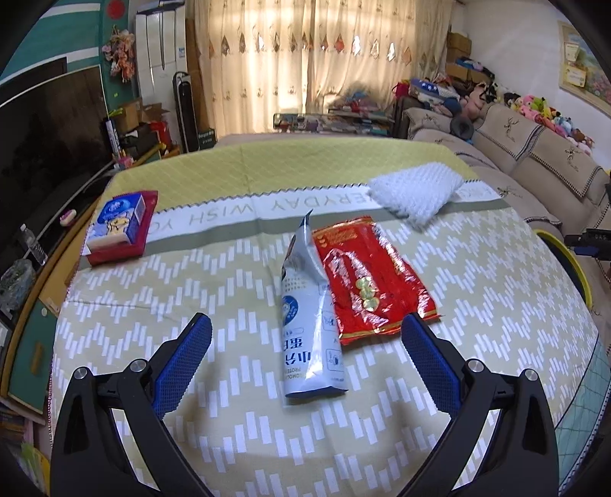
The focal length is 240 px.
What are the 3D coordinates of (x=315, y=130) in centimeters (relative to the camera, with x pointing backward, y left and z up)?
(-214.4, -11.3, 122.1)

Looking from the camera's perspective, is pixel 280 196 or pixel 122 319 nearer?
pixel 122 319

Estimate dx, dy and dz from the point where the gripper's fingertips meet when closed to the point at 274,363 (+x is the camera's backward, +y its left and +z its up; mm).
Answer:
(5, 17, -30)

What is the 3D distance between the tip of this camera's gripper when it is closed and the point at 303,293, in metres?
0.012

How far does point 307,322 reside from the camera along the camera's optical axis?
12.2cm

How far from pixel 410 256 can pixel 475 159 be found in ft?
5.220

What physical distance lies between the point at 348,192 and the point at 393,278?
0.130 metres

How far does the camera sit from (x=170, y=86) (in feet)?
4.950

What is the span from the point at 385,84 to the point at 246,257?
2874 mm

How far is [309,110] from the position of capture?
2.369 m

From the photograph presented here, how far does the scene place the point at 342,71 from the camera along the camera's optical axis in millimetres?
2036

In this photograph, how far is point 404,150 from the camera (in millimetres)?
336

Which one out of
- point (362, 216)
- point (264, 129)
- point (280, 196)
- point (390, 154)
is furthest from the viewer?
point (264, 129)

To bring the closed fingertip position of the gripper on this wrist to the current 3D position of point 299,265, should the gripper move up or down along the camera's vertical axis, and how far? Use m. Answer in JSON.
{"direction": "up", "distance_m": 0.026}

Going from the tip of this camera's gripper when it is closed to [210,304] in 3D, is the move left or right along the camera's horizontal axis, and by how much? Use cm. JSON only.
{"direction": "left", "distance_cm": 6.4}

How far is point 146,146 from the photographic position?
1.425 meters

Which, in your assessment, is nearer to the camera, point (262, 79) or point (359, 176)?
point (359, 176)

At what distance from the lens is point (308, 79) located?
83.70 inches

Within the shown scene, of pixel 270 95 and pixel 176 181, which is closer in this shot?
pixel 176 181

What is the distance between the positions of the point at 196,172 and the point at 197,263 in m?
0.157

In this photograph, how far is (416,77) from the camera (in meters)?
1.934

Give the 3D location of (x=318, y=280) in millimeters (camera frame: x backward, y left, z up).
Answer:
(-140, -9, -17)

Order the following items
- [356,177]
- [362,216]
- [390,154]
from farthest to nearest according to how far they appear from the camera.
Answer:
[390,154], [356,177], [362,216]

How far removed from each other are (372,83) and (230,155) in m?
2.696

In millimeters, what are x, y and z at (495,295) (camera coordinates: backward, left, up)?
(-158, -173, -39)

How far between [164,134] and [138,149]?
43.8cm

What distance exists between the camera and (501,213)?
25.7 centimetres
